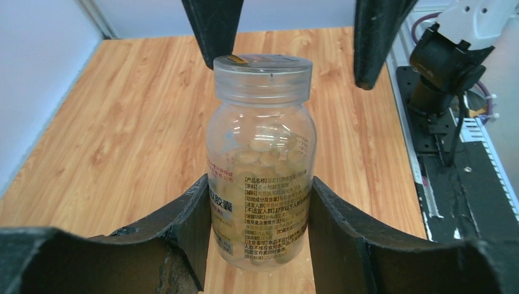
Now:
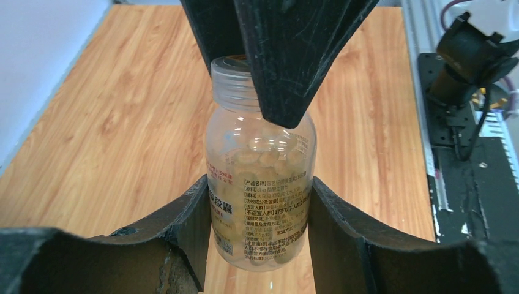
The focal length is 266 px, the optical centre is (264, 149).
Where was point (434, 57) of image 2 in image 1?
[411, 70]
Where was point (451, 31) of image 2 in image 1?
[422, 41]
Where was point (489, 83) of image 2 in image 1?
[461, 90]
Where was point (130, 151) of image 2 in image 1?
[121, 180]
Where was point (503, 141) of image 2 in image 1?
[485, 145]
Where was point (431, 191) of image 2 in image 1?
[420, 199]
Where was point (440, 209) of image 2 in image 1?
[431, 216]
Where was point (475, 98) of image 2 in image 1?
[456, 106]
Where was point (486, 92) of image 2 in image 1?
[460, 99]
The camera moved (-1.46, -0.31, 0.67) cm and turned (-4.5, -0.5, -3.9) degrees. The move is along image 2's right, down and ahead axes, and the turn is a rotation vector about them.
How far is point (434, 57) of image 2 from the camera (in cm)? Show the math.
Same point in image 1: (411, 70)
Lens distortion: small
Corrected for the turn = (411, 70) rotated by (4.5, 0.5, 3.9) degrees = (424, 57)
Parallax in x = 424 - 434 = -10 px
Pixels from centre = 424 - 264 = 160 px
Depth = (focal length * move right - pixels from centre * move ahead) / parallax = (266 * (-1.46) - 160 * 0.67) / (-10) = (-388.36 - 107.2) / (-10) = -495.56 / (-10) = 49.6 cm
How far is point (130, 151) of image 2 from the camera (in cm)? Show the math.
Same point in image 1: (121, 180)
Lens distortion: small
Corrected for the turn = (121, 180) rotated by (4.5, 0.5, 3.9) degrees = (124, 149)
Parallax in x = 124 - 130 = -6 px, too small to triangulate
Depth: about 46.1 cm
